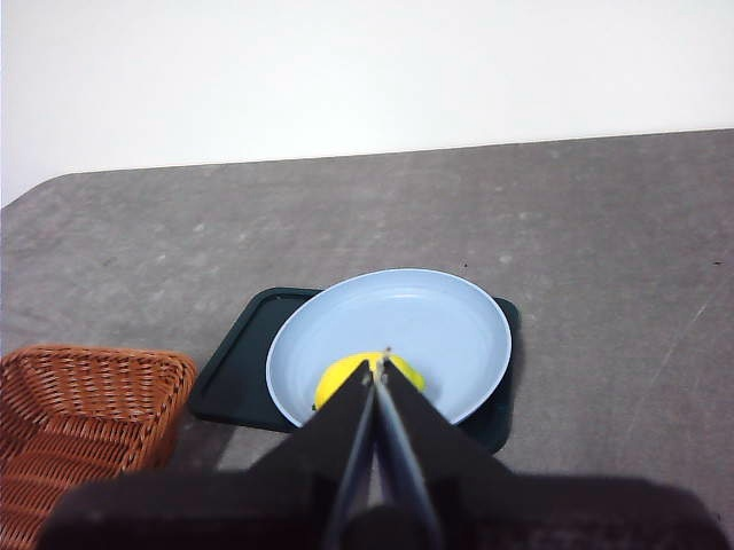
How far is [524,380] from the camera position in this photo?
41.0 cm

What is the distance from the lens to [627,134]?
28.12 inches

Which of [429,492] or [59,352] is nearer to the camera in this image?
[429,492]

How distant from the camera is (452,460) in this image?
0.271ft

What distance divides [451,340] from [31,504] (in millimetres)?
350

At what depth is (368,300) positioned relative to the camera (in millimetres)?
496

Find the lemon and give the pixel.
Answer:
(334,379)

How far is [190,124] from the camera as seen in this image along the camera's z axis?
2.830 ft

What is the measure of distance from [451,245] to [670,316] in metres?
0.225

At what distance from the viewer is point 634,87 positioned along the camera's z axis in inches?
26.62

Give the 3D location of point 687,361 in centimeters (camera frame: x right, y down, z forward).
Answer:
(23.8, 6.7, 39.7)

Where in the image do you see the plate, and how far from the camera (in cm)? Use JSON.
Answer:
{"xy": [437, 325], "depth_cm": 45.9}

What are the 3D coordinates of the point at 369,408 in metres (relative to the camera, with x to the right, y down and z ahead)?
(-0.001, 0.028, 0.108)

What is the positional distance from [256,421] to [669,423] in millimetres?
304

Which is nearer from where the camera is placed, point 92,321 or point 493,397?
point 493,397

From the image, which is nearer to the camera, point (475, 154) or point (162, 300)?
point (162, 300)

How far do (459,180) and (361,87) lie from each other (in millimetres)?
209

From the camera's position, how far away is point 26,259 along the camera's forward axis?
73.5 centimetres

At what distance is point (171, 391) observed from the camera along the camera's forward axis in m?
0.381
